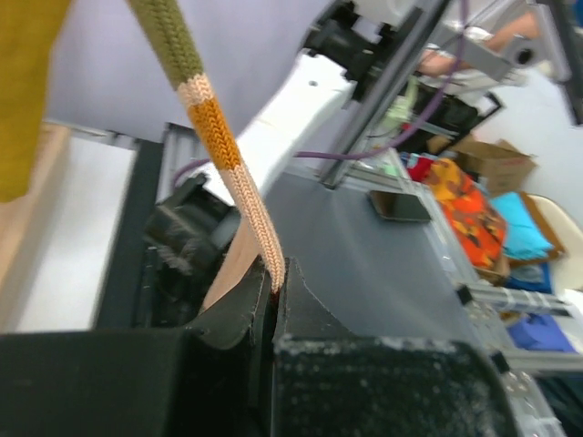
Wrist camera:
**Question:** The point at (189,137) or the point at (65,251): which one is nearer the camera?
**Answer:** point at (65,251)

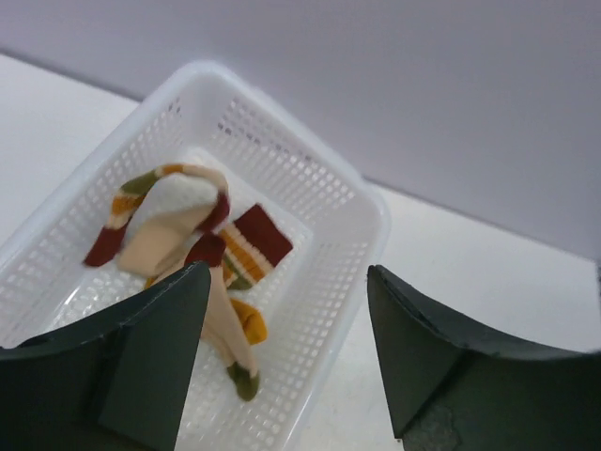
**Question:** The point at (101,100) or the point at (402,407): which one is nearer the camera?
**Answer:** point at (402,407)

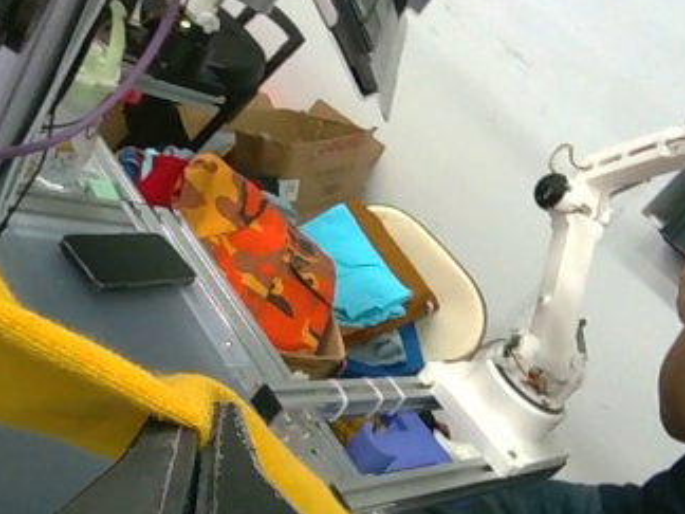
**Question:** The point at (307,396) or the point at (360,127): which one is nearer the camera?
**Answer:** point at (307,396)

